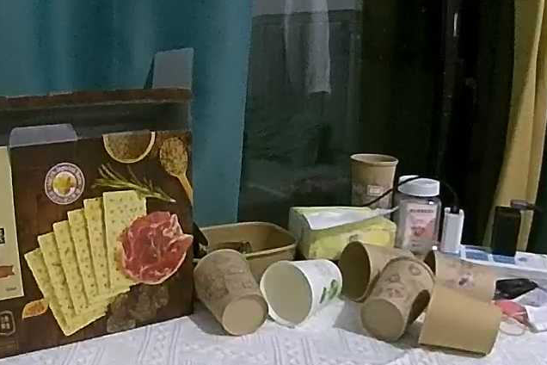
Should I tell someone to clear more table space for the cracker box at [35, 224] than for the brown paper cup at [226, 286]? Yes
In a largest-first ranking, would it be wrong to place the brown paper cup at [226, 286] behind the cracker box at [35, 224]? No
